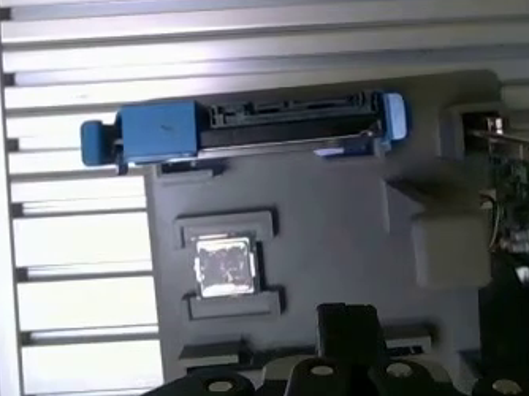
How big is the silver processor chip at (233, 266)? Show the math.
Physical size ≈ 3.5 cm
Edge pixels: (195, 266), (255, 266)
Size in the image = 255 − 195 = 60 px
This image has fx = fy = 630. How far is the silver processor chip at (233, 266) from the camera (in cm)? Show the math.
Depth = focal length × physical size / size in the image = 630 × 3.5 / 60 = 36.8 cm
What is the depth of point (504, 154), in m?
0.316
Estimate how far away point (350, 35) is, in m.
0.379
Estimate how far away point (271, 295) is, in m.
0.364
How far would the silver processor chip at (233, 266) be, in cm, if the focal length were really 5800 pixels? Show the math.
Depth = focal length × physical size / size in the image = 5800 × 3.5 / 60 = 338.3 cm
